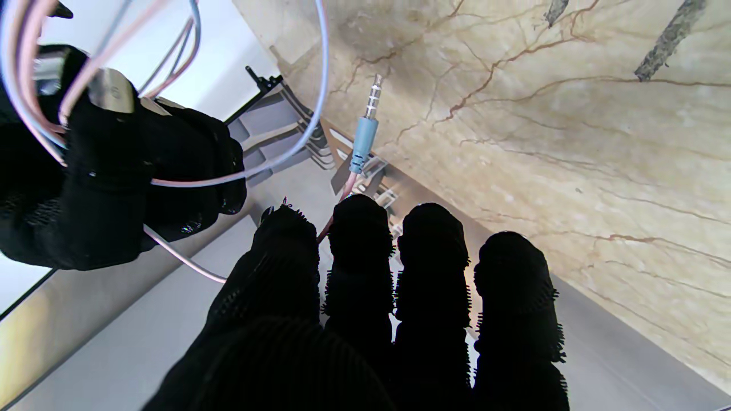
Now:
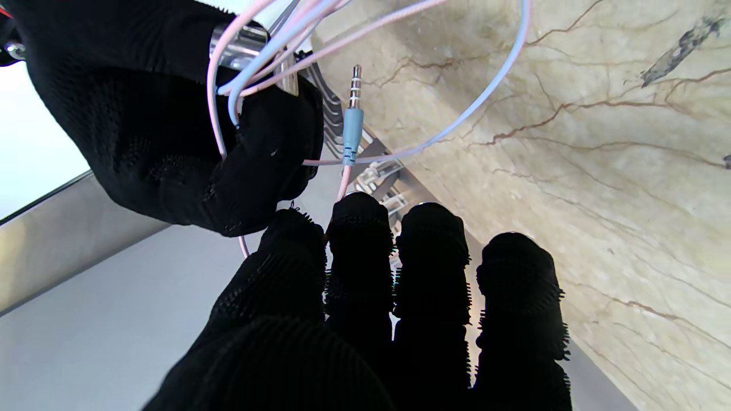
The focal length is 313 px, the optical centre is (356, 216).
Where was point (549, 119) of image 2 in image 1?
[488, 80]
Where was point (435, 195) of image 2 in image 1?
[421, 182]
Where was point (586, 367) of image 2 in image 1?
[597, 314]
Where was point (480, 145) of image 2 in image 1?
[441, 122]
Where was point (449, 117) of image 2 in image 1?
[409, 103]
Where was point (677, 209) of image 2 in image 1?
[615, 132]
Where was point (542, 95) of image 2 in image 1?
[475, 60]
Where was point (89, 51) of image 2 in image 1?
moved
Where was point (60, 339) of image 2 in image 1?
[95, 395]
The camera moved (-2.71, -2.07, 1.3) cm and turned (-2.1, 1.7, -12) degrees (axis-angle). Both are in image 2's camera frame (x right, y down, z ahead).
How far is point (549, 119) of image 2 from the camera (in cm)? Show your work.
Same point in image 1: (488, 80)
Lens distortion: small
Corrected for the turn = (488, 80) rotated by (2.1, -1.7, 12) degrees = (506, 98)
Disparity in x = 506 - 549 = -43 px
Pixels from centre = 506 - 356 = 150 px
Depth = (focal length · move right - pixels from centre · move ahead) / disparity = (313 · (-2.71) - 150 · 1.3) / (-43) = (-848.23 - 195) / (-43) = -1043.23 / (-43) = 24.3 cm
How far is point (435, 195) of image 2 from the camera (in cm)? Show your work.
Same point in image 1: (421, 182)
Lens distortion: small
Corrected for the turn = (421, 182) rotated by (2.1, -1.7, 12) degrees = (418, 184)
Disparity in x = 418 - 435 = -17 px
Pixels from centre = 418 - 356 = 62 px
Depth = (focal length · move right - pixels from centre · move ahead) / disparity = (313 · (-2.71) - 62 · 1.3) / (-17) = (-848.23 - 80.6) / (-17) = -928.83 / (-17) = 54.6 cm
